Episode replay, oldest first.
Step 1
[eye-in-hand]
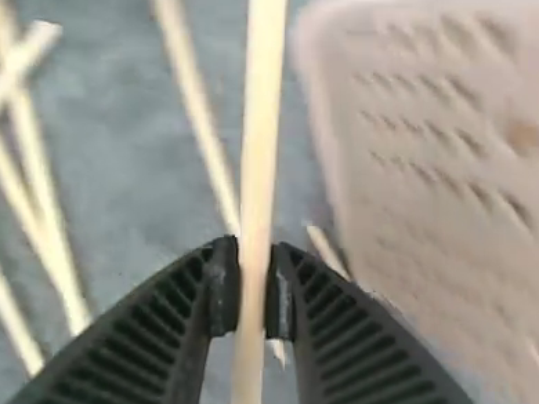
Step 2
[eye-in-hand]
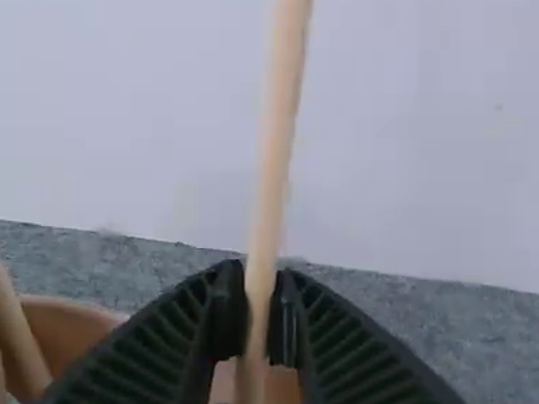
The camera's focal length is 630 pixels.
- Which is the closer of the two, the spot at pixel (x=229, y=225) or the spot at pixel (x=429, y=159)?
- The spot at pixel (x=429, y=159).
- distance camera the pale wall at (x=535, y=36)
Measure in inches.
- Approximately 10.8 inches.
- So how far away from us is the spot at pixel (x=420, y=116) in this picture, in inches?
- Approximately 12.4 inches.
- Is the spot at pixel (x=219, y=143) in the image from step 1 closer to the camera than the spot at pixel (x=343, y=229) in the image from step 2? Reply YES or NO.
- YES.
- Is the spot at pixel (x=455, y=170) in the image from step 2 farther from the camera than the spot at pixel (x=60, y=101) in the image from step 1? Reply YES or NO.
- YES.
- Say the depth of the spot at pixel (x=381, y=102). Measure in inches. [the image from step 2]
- Approximately 12.3 inches.
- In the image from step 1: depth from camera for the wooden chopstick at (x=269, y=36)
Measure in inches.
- Approximately 4.8 inches.
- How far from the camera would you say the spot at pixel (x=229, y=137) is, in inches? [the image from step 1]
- Approximately 10.9 inches.
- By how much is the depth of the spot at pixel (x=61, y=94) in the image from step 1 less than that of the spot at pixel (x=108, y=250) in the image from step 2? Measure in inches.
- 5.6 inches.
